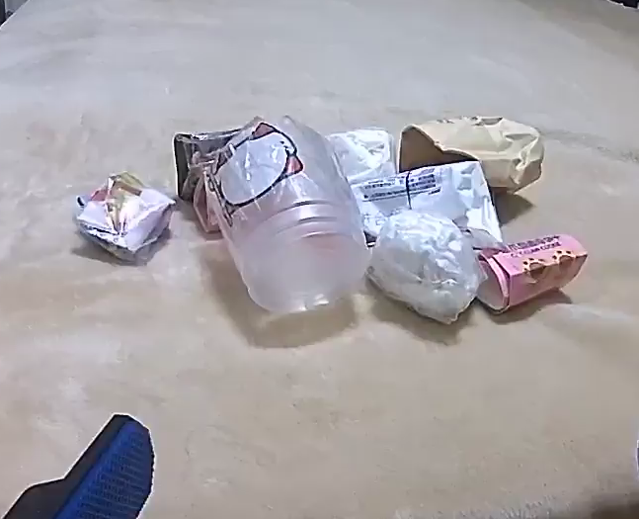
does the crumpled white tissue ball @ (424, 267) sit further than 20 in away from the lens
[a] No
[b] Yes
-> [a] No
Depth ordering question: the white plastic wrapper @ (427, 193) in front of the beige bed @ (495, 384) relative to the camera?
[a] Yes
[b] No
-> [b] No
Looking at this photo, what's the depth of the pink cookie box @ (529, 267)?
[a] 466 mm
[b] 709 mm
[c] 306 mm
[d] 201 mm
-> [c] 306 mm
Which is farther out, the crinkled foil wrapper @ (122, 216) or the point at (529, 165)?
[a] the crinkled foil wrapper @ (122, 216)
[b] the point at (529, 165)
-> [b] the point at (529, 165)
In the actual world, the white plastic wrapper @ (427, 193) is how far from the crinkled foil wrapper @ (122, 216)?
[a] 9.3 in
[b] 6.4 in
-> [b] 6.4 in
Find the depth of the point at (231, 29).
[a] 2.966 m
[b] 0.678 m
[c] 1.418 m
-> [b] 0.678 m
